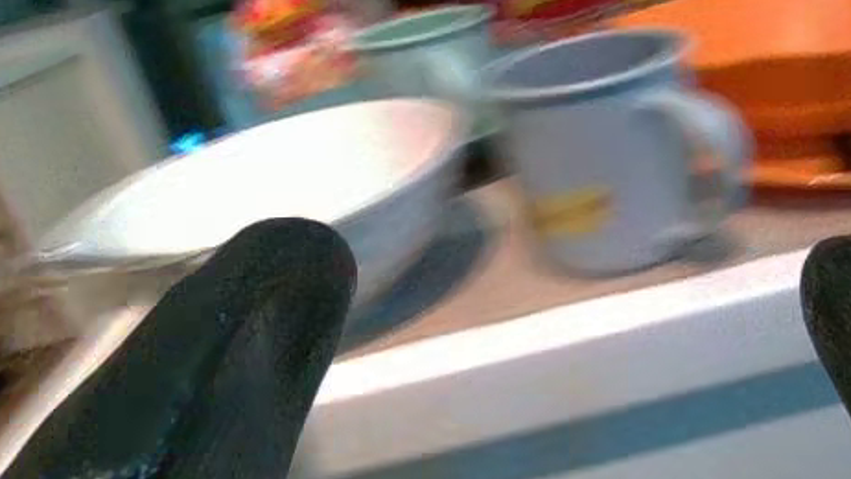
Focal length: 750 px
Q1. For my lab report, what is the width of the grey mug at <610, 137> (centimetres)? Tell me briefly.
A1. About 8.3cm, judging by the image.

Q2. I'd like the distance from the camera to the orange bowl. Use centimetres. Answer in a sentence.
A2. The camera is 42.5cm from the orange bowl.

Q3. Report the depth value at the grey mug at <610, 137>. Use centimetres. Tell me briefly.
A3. 26.2cm.

